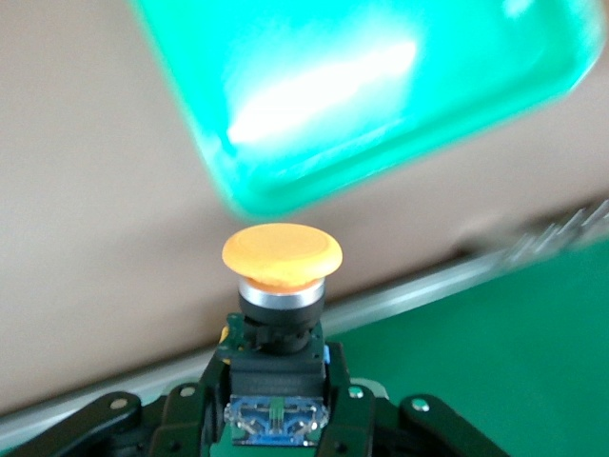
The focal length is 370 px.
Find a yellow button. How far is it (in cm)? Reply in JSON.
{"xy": [282, 257], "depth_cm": 12.9}
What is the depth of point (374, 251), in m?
0.272
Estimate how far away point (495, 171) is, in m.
0.263
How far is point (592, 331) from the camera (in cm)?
20.5
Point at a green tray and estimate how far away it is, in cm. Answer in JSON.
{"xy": [307, 97], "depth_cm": 25.2}
